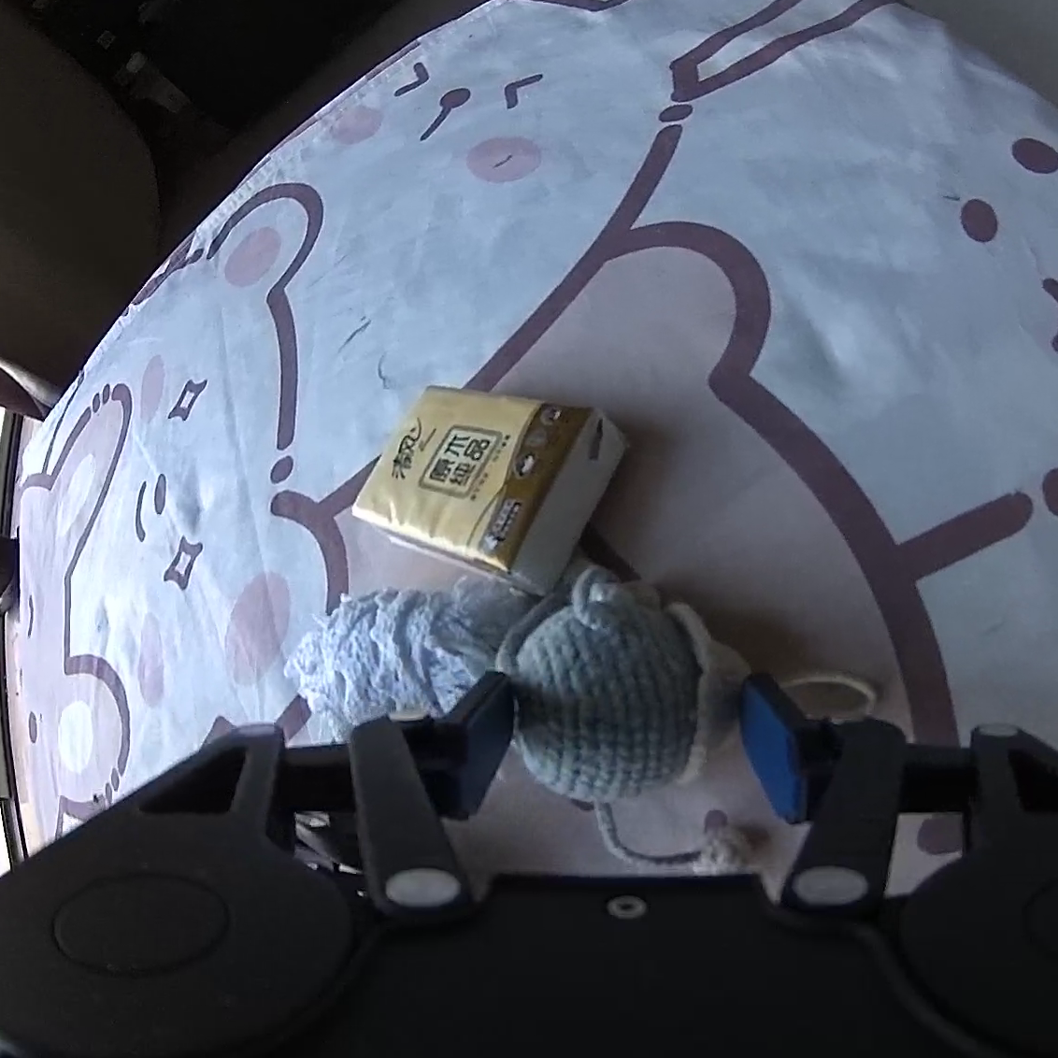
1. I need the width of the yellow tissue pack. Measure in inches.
~2 in
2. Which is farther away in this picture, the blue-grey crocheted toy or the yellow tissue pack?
The yellow tissue pack
